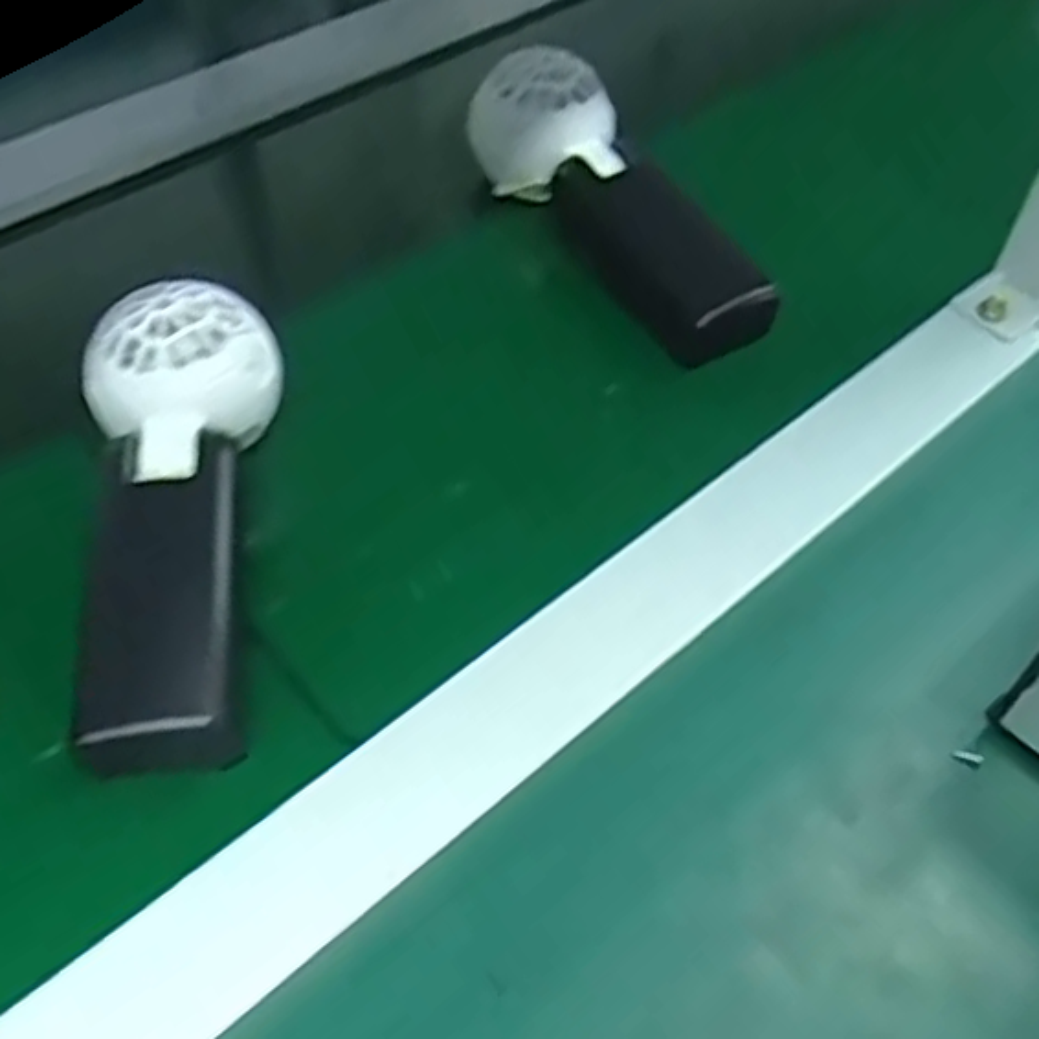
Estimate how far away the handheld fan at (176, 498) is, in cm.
34.8
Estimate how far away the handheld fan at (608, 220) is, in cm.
48.0
